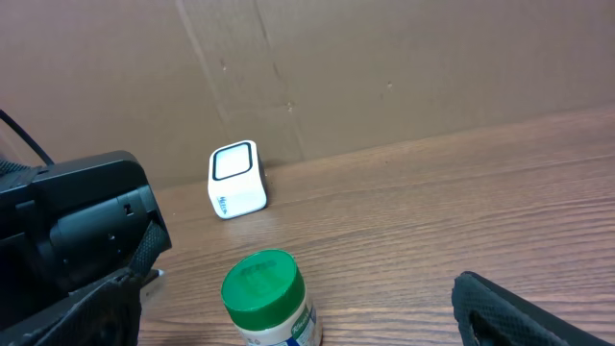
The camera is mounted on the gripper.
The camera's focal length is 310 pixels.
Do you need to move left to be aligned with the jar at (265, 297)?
Yes
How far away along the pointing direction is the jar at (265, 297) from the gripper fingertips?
Approx. 4.0 in.
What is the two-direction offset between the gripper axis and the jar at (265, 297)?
1.2 in to the left, 4.4 in down.
